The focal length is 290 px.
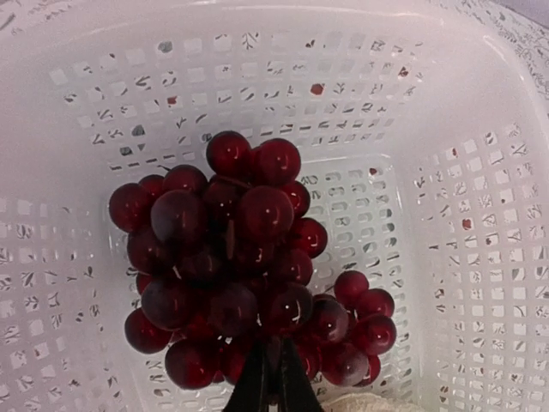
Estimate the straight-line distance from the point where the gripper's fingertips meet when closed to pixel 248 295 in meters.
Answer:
0.02

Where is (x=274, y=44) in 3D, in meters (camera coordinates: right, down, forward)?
(0.001, -0.057, 0.096)

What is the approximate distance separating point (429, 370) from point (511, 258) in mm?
104

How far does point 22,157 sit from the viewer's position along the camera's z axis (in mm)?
91

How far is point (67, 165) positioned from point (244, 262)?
9.8 cm

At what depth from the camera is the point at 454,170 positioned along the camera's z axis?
146 millimetres

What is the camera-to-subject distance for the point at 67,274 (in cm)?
11.7

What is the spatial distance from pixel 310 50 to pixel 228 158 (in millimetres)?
55

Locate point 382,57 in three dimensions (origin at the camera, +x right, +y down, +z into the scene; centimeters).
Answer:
(4.7, -6.2, 10.8)

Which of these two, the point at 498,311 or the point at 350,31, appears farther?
the point at 498,311

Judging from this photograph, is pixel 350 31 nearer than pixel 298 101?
Yes

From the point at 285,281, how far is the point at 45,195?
116 mm

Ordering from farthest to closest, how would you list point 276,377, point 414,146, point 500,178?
1. point 414,146
2. point 500,178
3. point 276,377

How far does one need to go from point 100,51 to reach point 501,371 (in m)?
0.24

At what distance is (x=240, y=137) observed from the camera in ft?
0.41

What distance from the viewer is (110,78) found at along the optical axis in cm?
9.1

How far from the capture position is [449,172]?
5.85 inches

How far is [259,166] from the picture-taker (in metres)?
0.12

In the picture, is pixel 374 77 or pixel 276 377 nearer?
pixel 276 377

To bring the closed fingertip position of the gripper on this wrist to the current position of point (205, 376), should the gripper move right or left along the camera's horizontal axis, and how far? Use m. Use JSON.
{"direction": "left", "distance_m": 0.026}

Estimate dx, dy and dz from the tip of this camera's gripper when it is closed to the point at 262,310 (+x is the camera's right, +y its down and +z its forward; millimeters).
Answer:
(-4, -13, 7)

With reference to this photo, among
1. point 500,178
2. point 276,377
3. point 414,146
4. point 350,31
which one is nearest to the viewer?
point 276,377

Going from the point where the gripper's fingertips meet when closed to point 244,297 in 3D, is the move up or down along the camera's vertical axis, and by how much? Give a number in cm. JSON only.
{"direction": "up", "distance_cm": 1.9}

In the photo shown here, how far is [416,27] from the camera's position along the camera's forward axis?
0.305 feet

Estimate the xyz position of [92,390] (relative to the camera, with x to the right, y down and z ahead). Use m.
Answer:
(-0.092, 0.097, 0.109)

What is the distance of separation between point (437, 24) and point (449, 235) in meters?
0.12

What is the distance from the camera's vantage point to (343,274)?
15.1cm
